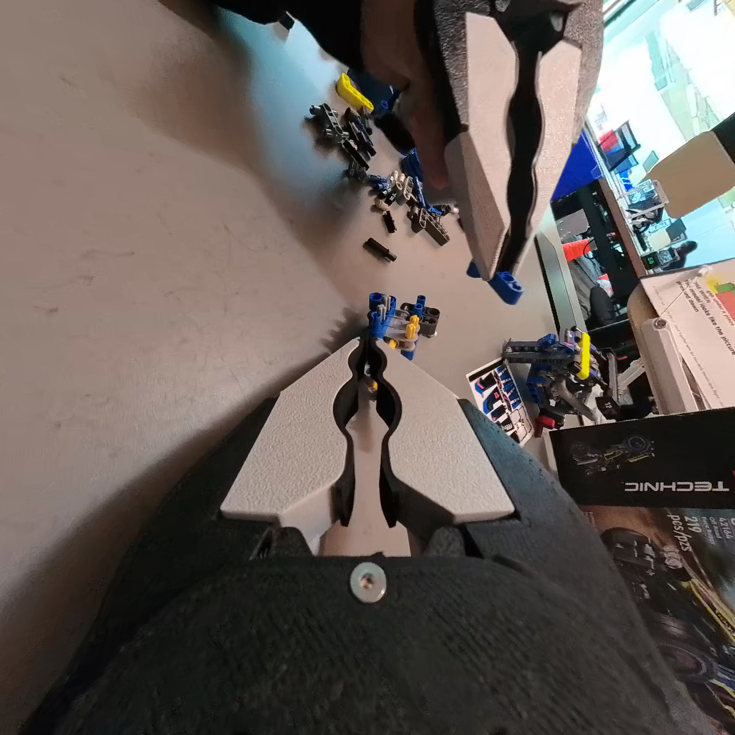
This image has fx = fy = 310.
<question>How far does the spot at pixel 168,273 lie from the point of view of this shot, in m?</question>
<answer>0.121 metres</answer>
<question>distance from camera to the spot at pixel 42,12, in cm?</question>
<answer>11.7 centimetres</answer>
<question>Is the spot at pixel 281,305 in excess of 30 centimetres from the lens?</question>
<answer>no</answer>
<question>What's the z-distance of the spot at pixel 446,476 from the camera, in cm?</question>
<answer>7.1 centimetres</answer>
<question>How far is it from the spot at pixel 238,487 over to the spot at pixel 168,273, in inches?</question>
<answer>3.8 inches</answer>
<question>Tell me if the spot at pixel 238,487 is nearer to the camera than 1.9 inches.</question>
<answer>no</answer>
